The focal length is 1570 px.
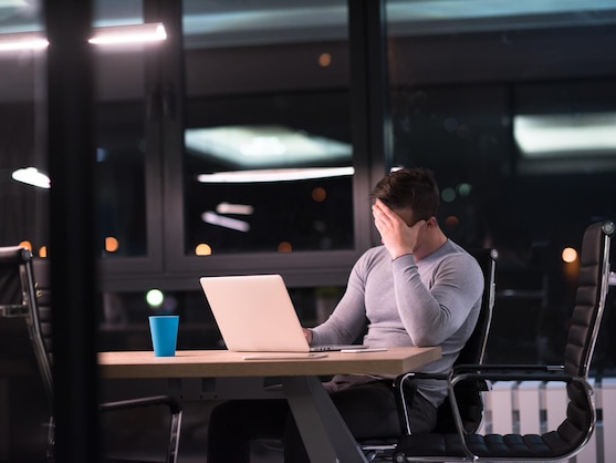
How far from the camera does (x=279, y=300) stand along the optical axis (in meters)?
3.94

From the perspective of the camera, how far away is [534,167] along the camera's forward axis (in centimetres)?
758

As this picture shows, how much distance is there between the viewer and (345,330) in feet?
16.8

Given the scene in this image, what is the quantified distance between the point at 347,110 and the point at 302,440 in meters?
3.65

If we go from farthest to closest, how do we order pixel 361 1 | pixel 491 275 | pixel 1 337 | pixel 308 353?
pixel 361 1, pixel 491 275, pixel 308 353, pixel 1 337

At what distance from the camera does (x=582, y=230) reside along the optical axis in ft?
24.5

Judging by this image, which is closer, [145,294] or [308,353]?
[308,353]

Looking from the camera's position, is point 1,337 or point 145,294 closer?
point 1,337

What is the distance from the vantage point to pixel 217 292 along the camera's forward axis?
13.6 feet

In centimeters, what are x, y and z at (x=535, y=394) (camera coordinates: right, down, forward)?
(96, 69, 664)

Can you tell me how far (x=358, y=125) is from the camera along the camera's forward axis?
23.3 ft

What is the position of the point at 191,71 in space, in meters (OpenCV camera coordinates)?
(-0.58, -0.79, 7.77)

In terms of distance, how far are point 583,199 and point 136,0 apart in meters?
2.38

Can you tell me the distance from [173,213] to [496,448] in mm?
3527

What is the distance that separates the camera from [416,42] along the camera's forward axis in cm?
763

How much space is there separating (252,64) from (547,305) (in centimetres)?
188

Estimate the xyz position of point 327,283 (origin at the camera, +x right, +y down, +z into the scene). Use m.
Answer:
(0.09, 0.23, 7.03)

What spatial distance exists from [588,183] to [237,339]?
142 inches

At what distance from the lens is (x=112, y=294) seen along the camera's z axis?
749 centimetres

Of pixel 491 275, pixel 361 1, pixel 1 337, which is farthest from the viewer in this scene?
pixel 361 1

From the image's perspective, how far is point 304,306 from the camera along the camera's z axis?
7.20 meters

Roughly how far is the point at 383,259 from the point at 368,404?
2.90ft

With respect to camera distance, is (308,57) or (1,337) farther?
(308,57)
